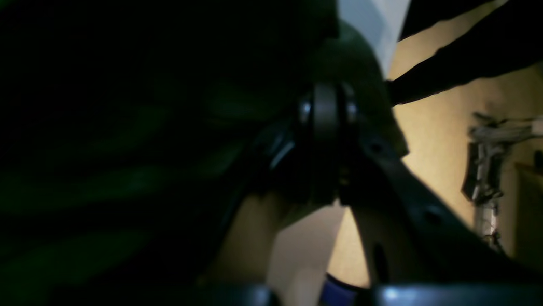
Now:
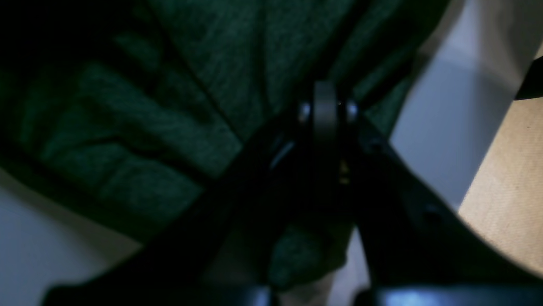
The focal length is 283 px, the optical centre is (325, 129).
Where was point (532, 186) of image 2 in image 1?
[425, 173]
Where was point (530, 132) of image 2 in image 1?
[416, 128]
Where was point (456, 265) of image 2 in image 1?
on the gripper
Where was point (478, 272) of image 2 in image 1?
on the gripper
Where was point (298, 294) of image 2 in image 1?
out of view
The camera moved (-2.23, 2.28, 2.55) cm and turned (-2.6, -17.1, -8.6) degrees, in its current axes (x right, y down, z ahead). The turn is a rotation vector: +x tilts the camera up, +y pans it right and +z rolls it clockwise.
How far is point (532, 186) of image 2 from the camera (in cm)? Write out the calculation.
Match in image 1: (425, 173)
Lens distortion: small
Without the rotation = (425, 173) rotated by (2.6, 17.1, 8.6) degrees = (524, 190)
Disparity in x = 524 − 532 = -8 px, too small to triangulate
Estimated depth ≈ 119.8 cm
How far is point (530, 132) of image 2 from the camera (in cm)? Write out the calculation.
Match in image 1: (416, 128)
Lens distortion: small
Without the rotation = (416, 128) rotated by (2.6, 17.1, 8.6) degrees = (522, 137)
Disparity in x = 522 − 530 = -8 px, too small to triangulate
Estimated depth ≈ 120.2 cm
